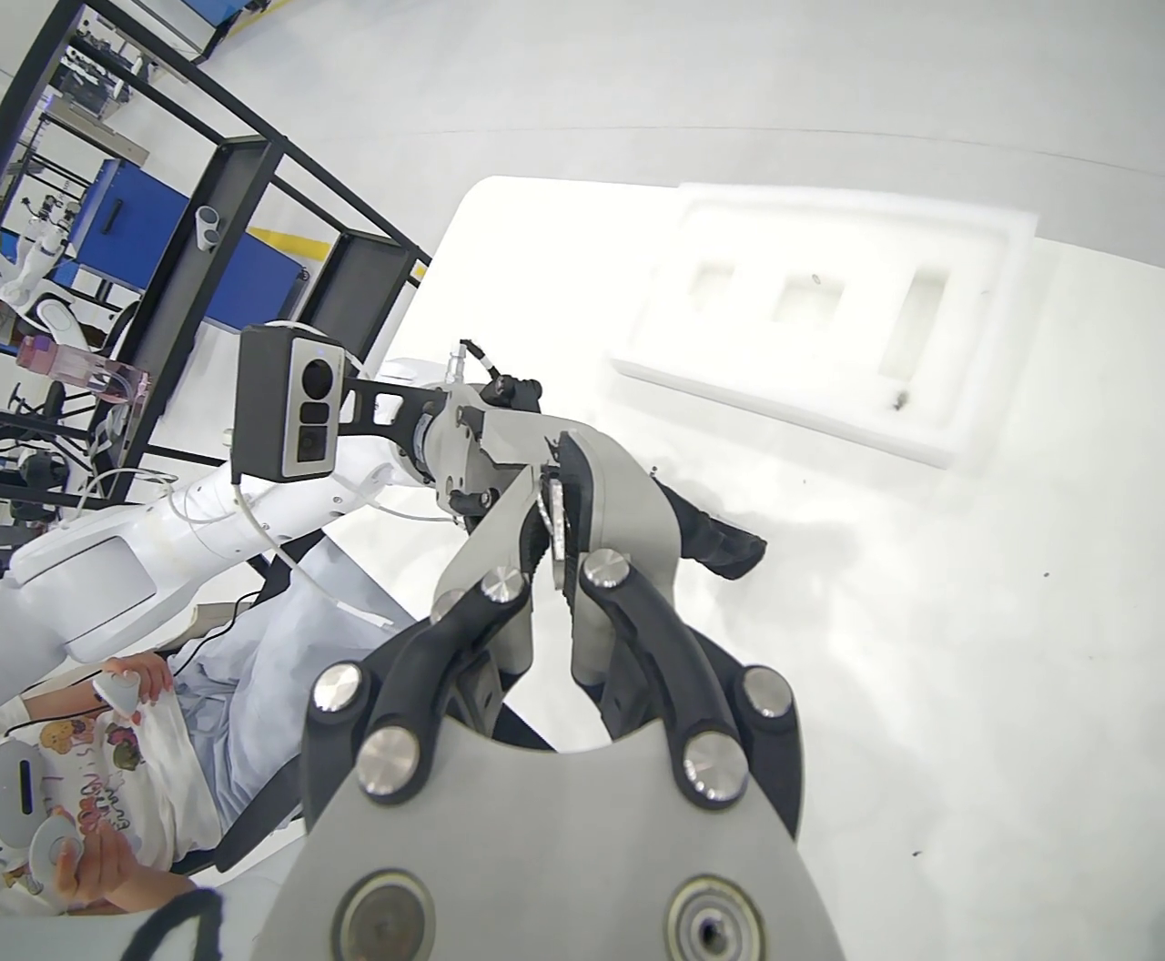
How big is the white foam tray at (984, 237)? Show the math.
Real size ≈ 29.7 cm
Opposite edges: (664, 247), (996, 345)
Apparent size = √((996 - 664)² + (345 - 247)²) = 346 px
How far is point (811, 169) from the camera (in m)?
1.022
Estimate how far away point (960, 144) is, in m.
0.872
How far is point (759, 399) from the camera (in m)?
0.377
